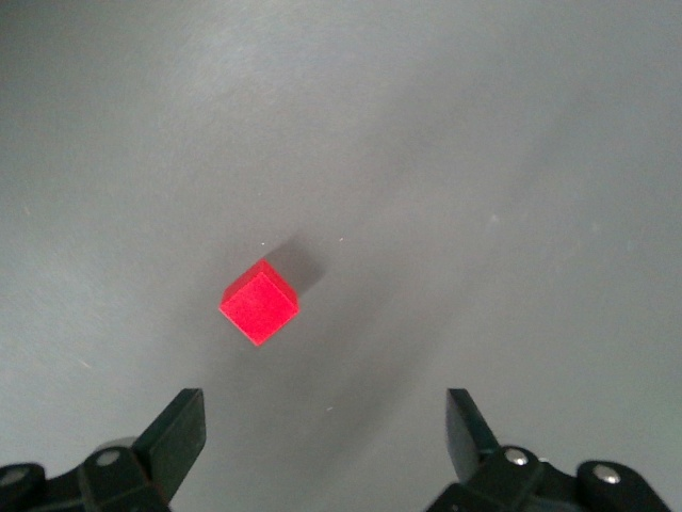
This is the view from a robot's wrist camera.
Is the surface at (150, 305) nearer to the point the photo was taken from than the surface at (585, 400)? yes
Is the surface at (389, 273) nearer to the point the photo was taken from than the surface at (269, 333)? no
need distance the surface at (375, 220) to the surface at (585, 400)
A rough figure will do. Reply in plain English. Somewhere around 10 inches.
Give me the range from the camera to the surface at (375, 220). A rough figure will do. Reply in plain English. That's 11 inches.
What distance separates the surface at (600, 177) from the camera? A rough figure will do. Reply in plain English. 12 inches or so.
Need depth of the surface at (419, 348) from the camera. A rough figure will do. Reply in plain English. The camera is 13 inches from the surface at (419, 348).
